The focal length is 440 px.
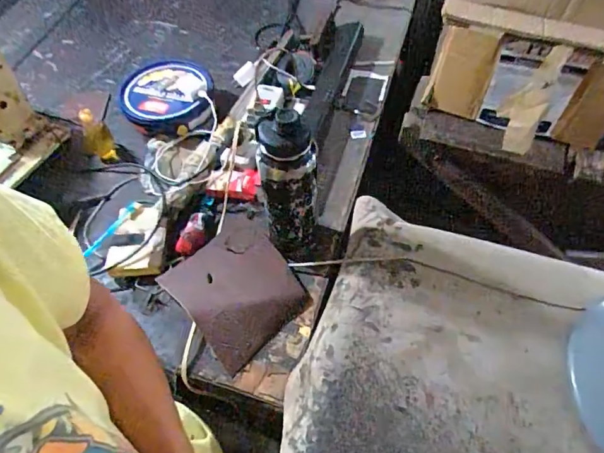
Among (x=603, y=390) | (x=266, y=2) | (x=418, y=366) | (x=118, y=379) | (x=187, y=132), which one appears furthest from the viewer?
(x=266, y=2)

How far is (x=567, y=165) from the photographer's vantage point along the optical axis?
86.1cm

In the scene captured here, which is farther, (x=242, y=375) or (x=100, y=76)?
(x=100, y=76)

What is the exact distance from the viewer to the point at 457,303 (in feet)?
2.229

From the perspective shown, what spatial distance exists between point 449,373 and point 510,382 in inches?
3.23

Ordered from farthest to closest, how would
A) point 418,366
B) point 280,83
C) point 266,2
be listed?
1. point 266,2
2. point 280,83
3. point 418,366

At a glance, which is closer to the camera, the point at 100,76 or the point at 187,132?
the point at 187,132

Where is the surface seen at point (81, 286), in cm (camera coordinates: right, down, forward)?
(-19.9, 5.4, 39.7)

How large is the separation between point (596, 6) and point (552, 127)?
21.1 cm

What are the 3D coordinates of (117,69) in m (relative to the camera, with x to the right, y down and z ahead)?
(-0.464, -0.395, 1.108)

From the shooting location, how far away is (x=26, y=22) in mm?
1223

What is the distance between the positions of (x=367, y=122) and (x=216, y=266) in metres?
0.470

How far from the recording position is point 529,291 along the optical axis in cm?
68.7

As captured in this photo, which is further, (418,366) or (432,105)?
(432,105)

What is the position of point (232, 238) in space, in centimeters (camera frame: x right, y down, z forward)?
(-12.5, 2.1, 79.3)

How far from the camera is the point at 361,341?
0.638 m

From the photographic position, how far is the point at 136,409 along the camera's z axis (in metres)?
0.413

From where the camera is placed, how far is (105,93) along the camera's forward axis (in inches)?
43.04

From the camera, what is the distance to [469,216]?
1091 mm

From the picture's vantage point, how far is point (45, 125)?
0.961m

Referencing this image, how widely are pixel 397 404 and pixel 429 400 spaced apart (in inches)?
1.76

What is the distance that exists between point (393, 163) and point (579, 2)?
0.454 metres

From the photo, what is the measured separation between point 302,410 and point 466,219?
704mm
